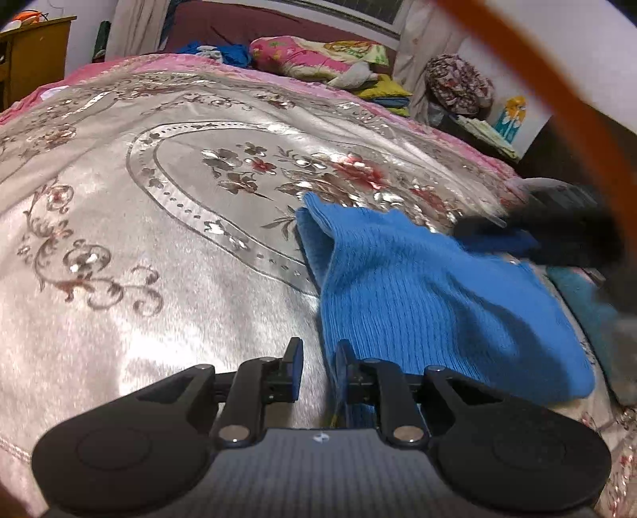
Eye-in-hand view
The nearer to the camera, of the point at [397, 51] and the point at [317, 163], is the point at [317, 163].
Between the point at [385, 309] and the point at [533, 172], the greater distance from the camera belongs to the point at [533, 172].
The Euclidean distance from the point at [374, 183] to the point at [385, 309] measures 0.266 metres.
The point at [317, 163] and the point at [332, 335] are 0.289 metres apart.
